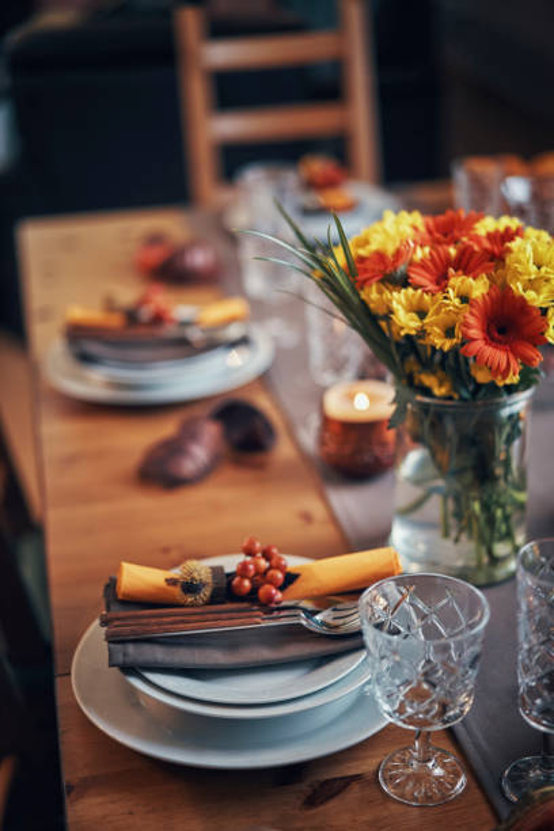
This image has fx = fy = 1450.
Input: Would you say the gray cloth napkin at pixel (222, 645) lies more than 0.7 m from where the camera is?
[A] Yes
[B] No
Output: A
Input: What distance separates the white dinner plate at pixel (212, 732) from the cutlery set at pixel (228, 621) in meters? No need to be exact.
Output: 0.1 m.
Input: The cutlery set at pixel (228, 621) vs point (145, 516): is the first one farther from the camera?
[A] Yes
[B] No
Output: B
